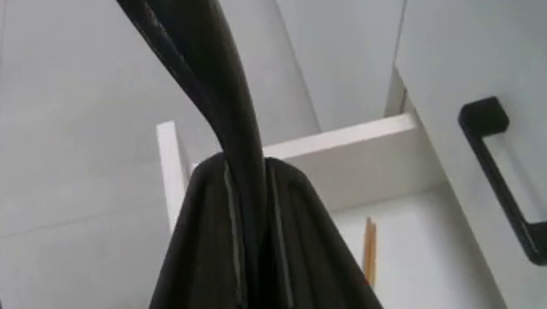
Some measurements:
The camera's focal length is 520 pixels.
Q: Tell me how far into the scene pixel (155, 226) sits, measured from the camera.
(1) 53.3 cm
(2) 105.8 cm
A: 2
Q: Tell me how far into the scene pixel (541, 247) sits, measured from the camera.
(1) 16.5 cm
(2) 10.9 cm
(3) 38.2 cm
(4) 25.1 cm
A: 4
Q: Tell me how far into the scene pixel (43, 231) sits, measured from the camera.
(1) 108.4 cm
(2) 458.5 cm
(3) 223.0 cm
A: 1
